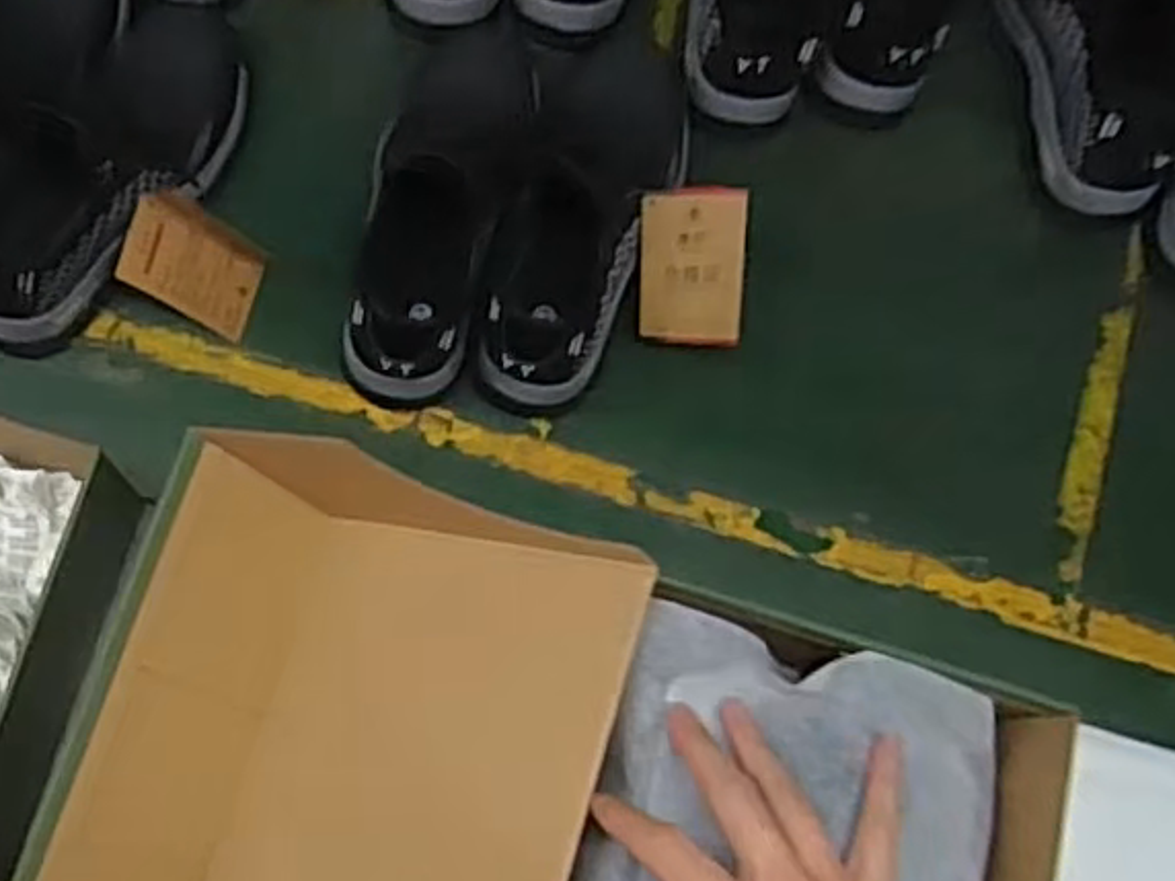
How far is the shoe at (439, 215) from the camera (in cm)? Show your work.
Opposite edges: (488, 27), (379, 405)
Physical size parallel to the image plane ~ 26.4 cm
Size in pixels = sqrt((488 - 379)**2 + (405 - 27)**2) = 393 px
Focal length ~ 1220 px
Distance = focal length * physical size / size in pixels = 1220 * 26.4 / 393 = 82.0 cm
